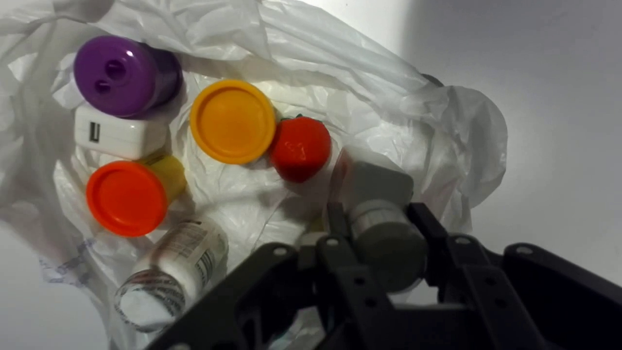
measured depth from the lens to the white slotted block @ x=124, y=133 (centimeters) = 23
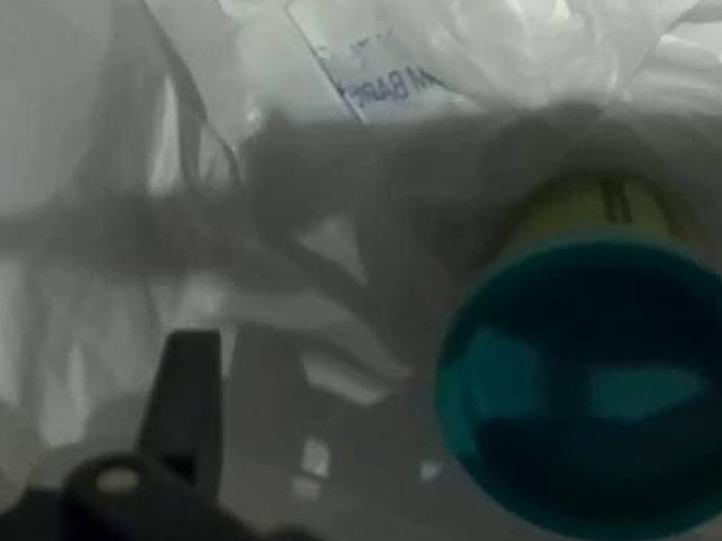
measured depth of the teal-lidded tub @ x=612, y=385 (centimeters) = 17
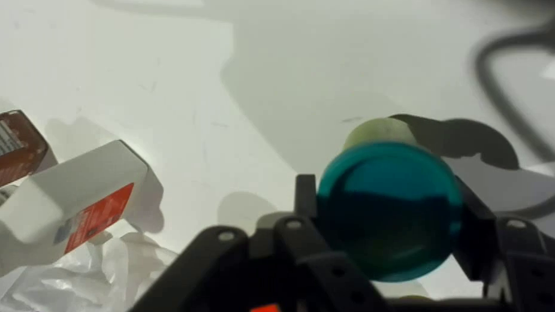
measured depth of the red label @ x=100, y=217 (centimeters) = 29
